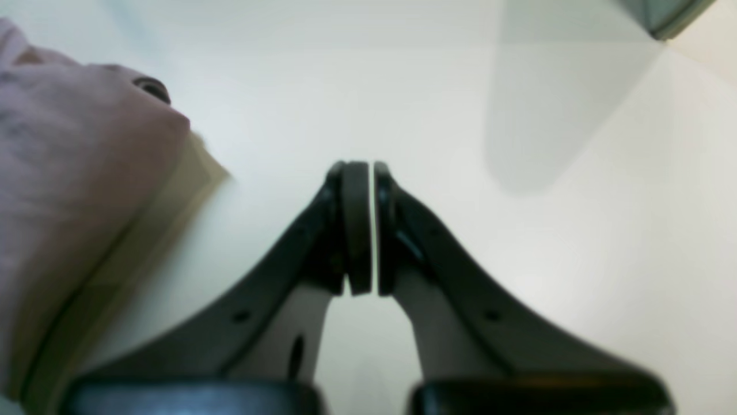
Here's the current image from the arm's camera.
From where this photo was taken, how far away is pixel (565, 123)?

0.276 m.

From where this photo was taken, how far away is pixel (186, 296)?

0.192 m.

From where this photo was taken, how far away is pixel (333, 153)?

0.233 m.

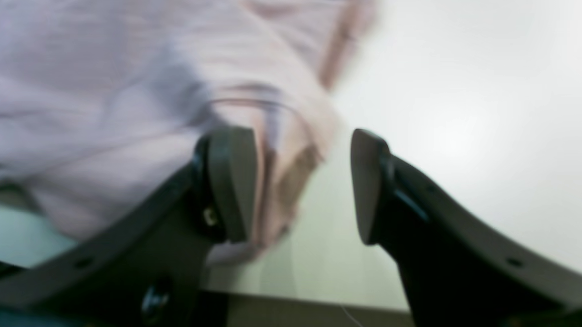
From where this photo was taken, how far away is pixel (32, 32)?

0.197 m.

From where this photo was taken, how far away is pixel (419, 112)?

0.191 m.

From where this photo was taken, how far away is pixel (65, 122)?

0.190 m.

